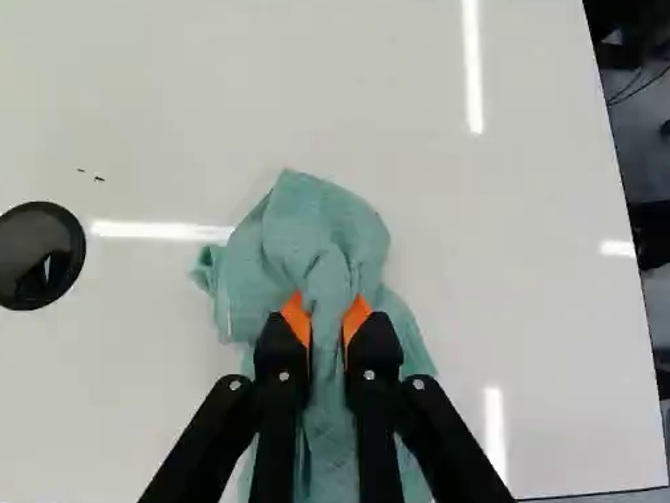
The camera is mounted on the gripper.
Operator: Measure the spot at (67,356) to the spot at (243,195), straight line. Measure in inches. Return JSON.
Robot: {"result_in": 7.3}
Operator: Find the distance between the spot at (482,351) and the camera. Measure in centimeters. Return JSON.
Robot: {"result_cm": 25.5}
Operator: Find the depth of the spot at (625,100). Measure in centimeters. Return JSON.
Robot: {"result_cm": 120.9}
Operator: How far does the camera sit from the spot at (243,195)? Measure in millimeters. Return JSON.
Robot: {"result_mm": 266}
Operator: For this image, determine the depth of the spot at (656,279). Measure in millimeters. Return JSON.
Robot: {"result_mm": 1102}
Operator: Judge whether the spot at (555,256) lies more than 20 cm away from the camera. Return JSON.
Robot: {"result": true}
